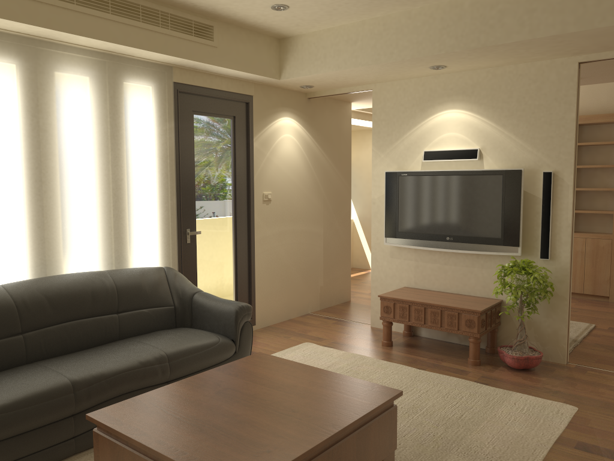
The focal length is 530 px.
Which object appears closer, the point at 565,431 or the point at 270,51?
the point at 565,431

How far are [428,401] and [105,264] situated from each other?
2.71 m

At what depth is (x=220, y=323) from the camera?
4.11 meters

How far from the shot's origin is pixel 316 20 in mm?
4697

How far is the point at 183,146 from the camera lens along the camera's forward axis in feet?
16.0

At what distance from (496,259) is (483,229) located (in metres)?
0.32

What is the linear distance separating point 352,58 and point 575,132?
200 centimetres

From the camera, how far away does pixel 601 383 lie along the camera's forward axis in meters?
4.17

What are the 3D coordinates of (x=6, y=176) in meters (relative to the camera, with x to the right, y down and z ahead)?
(-2.07, -0.37, 3.66)

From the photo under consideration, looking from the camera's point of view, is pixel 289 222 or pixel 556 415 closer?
pixel 556 415

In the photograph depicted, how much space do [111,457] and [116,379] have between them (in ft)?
2.74

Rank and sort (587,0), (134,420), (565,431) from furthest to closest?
1. (587,0)
2. (565,431)
3. (134,420)

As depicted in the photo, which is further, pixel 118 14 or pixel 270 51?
pixel 270 51

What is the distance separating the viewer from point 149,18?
4386 mm

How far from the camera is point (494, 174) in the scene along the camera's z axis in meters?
4.75

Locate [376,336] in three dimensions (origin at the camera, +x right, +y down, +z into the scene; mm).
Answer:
(716, 1085, 5452)

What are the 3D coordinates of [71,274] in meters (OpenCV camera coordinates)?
(-1.70, 0.31, 3.83)

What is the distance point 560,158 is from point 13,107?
426cm

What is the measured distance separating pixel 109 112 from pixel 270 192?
2016 mm

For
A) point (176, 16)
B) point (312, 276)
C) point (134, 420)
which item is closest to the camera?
point (134, 420)

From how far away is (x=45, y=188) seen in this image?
387 centimetres

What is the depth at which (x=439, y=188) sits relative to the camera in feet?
16.7

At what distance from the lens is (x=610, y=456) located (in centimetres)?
306
